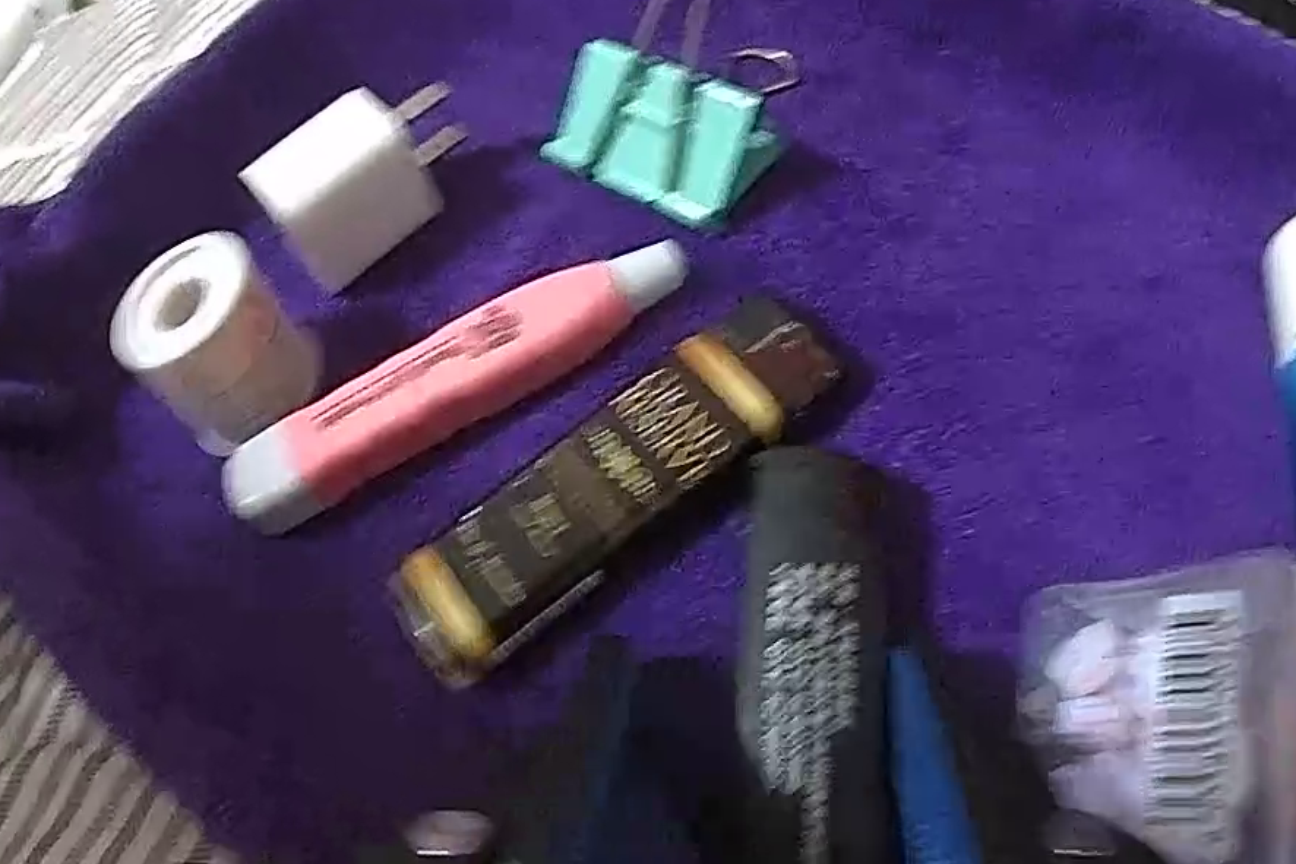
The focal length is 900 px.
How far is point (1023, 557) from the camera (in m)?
0.14
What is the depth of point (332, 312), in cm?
16.5
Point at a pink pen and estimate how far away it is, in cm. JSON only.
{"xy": [455, 389], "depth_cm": 14.2}
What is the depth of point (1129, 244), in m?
0.16
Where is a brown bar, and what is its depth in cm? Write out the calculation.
Position in the image: (616, 491)
Edge pixels: (413, 641), (809, 331)
Apparent span = √((809 - 413)² + (641 - 331)²) = 503 px
Actual span ≈ 7.9 cm
Distance from the camera = focal length × actual span / apparent span = 900 × 7.9 / 503 = 14.1 cm
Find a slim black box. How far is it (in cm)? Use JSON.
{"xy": [814, 611], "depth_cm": 12.0}
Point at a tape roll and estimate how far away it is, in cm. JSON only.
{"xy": [206, 331], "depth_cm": 12.8}
